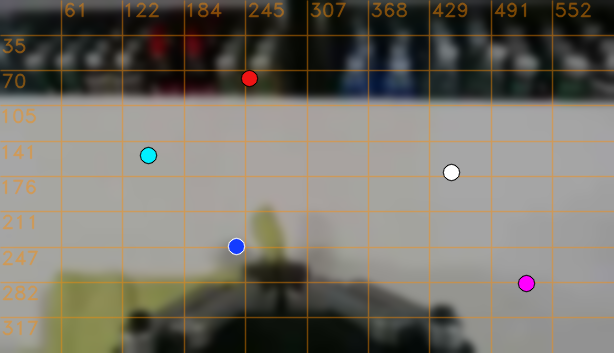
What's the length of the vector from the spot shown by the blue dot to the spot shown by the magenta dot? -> ~14.3 centimeters
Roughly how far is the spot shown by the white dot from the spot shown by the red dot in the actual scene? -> ~69.1 centimeters
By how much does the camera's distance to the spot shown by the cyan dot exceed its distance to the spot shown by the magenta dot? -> ~8.1 centimeters
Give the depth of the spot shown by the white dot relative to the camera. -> ~29.1 centimeters
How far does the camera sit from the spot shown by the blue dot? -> ~24.7 centimeters
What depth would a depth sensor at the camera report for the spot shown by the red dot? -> ~92.2 centimeters
